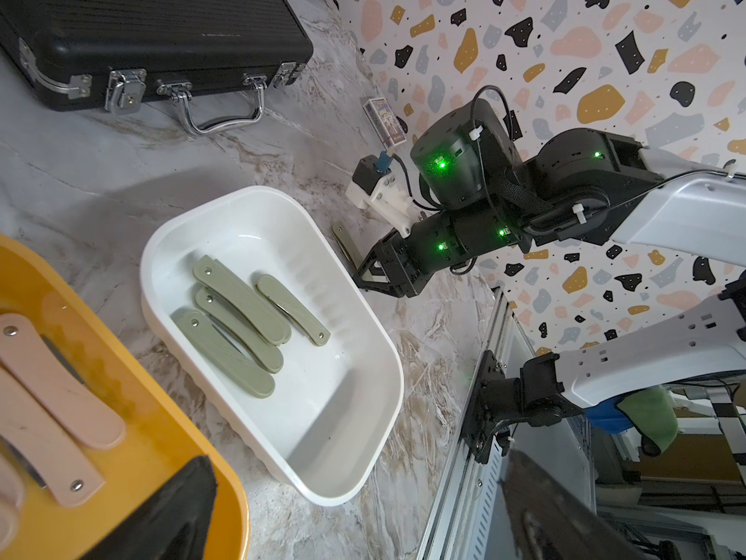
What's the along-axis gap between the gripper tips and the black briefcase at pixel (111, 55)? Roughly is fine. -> ~21cm
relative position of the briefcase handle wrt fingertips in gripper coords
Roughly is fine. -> 17cm to the left, 11cm up and 27cm forward
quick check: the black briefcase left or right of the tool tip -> left
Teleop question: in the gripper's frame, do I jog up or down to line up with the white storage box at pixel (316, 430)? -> down
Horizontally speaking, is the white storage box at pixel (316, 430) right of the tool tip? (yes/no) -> no
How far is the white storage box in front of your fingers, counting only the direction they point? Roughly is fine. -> ~16cm
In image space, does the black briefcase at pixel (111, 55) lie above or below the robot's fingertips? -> above
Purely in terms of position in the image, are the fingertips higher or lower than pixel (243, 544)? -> higher
